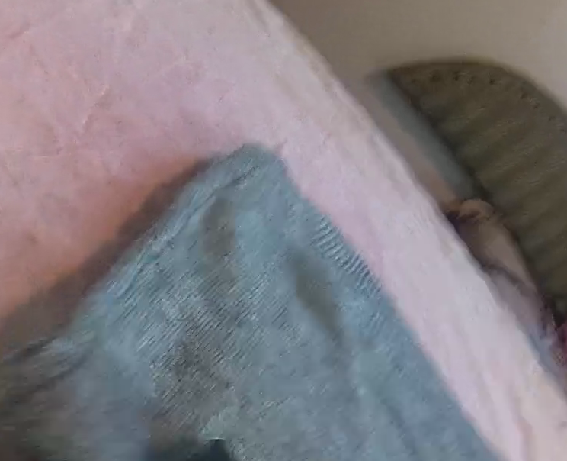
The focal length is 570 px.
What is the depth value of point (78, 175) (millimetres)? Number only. 196
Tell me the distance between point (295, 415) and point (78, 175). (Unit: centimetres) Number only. 11.6
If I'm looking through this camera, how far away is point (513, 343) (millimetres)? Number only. 608
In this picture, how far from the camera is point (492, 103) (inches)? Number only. 52.1
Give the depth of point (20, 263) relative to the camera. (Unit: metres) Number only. 0.152
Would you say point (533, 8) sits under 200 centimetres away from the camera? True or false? true
